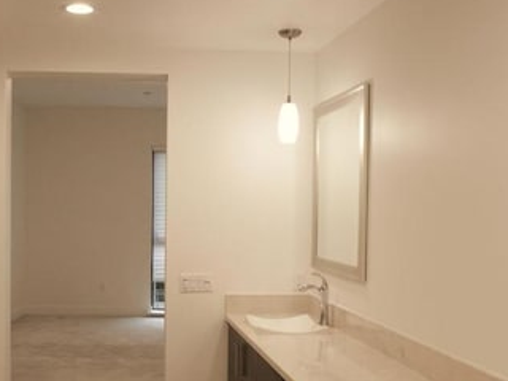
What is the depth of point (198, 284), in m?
3.920
